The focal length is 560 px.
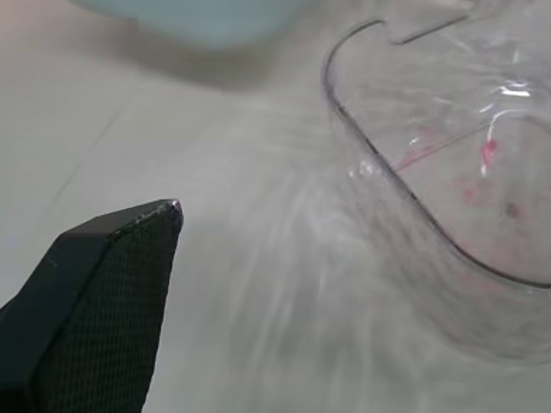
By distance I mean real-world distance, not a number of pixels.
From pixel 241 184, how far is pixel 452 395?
141 mm

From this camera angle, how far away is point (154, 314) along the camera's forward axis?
0.286ft

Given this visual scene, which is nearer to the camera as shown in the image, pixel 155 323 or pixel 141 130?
pixel 155 323

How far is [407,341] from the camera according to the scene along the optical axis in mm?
229

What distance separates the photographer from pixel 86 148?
0.32m

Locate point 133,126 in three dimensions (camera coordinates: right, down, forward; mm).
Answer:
(-80, -46, 330)

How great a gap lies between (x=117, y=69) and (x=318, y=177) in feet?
0.53

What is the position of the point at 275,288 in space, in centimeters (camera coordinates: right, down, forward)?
(0.1, 3.6, 25.3)

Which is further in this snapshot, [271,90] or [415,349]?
[271,90]

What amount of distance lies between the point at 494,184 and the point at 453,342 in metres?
0.09

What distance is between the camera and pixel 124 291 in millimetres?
77

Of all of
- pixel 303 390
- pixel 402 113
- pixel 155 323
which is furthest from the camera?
pixel 402 113

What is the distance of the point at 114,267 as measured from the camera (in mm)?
75

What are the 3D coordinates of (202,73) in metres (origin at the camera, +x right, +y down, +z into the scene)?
(-0.044, -0.082, 0.351)

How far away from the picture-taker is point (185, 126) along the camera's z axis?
32.4 cm

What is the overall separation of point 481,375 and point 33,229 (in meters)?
0.22

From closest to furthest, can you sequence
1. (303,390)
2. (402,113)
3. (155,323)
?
(155,323), (303,390), (402,113)

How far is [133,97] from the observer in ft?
1.13

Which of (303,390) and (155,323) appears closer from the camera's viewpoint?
(155,323)

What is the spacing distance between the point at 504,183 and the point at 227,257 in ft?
0.46

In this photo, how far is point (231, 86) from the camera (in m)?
0.34

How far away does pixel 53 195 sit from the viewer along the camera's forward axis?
0.30m

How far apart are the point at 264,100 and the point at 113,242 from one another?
0.26m
